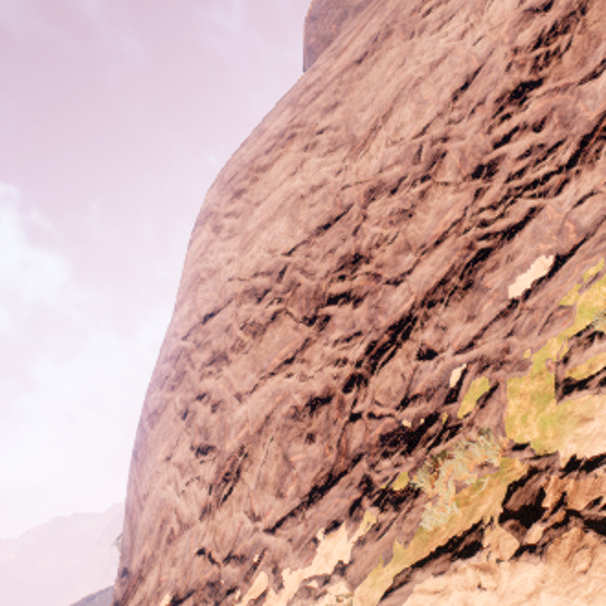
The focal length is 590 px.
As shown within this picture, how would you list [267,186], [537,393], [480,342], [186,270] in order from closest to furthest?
[537,393] < [480,342] < [267,186] < [186,270]

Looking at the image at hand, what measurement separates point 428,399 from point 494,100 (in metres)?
3.74

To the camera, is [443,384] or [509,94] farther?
[509,94]

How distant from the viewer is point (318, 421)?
6590 millimetres

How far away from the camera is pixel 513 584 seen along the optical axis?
99.9 inches

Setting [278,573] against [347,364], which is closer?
[278,573]

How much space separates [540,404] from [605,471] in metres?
0.88

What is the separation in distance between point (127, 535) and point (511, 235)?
8.49 m

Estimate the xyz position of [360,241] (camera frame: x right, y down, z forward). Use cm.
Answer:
(81, -87, 797)

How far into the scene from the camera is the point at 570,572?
2261mm

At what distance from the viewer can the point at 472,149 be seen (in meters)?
6.48

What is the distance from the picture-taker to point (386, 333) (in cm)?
624

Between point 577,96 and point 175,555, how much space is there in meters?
7.39

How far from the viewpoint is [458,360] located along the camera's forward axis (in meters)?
4.77

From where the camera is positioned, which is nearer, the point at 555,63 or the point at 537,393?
the point at 537,393

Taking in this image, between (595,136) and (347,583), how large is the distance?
385cm

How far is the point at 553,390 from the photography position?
10.8ft

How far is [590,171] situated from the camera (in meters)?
4.38

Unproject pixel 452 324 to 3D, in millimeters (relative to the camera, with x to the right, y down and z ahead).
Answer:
(1346, 167, 5204)

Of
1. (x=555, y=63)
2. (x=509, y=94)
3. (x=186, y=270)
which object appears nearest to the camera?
(x=555, y=63)

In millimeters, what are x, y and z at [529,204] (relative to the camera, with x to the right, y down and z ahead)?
(2044, -885, 5015)

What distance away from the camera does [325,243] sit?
29.0 feet

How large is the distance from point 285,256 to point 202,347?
2.21 m
